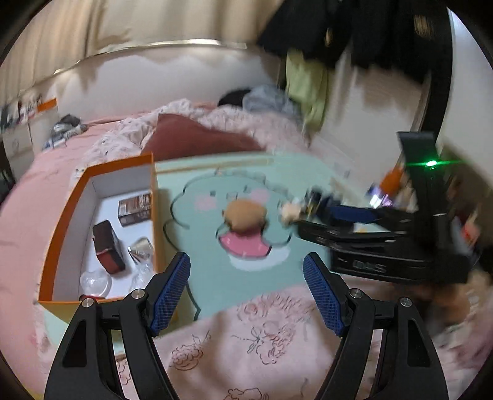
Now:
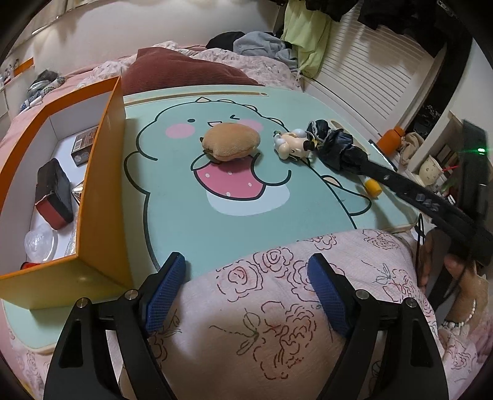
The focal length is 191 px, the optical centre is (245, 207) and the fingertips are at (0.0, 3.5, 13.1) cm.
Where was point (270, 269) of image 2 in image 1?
[273, 304]
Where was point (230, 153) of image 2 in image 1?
[245, 225]
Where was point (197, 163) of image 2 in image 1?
[221, 231]
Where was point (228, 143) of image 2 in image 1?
[243, 217]
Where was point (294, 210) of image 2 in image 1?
[293, 265]
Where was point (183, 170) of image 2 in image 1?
[210, 237]
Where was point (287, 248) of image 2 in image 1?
[285, 291]
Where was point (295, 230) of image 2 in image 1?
[293, 280]
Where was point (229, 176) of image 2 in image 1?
[245, 240]
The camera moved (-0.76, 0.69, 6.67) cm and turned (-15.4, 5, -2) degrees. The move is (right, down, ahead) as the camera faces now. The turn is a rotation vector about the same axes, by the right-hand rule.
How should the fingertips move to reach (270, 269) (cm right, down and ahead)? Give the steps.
Match in image 1: (273, 304)
Lens distortion: too large to triangulate
Depth by eye ~ 11.2 cm
Right of the camera ~ 1.6 cm
Down from the camera ~ 3.8 cm
From the fingertips = (right, down, depth) - fingertips = (1.6, 3.8, 11.2) - (0.0, 3.5, 13.1) = (1.6, 0.3, -1.9) cm
Between the fingers? yes
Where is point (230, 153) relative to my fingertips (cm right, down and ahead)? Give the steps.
Match in image 1: (245, 225)
Lens distortion: too large to triangulate
Depth by eye ~ 16.5 cm
Right of the camera = (x - centre x) * depth / focal length = (230 - 245) * 16.5 / 191 = -1.3 cm
Down from the camera = (y - centre y) * depth / focal length = (153 - 207) * 16.5 / 191 = -4.7 cm
From the fingertips = (right, down, depth) - fingertips = (-1.3, -4.7, 16.5) - (0.0, 3.5, 13.1) = (-1.3, -8.2, 3.4) cm
Between the fingers? no
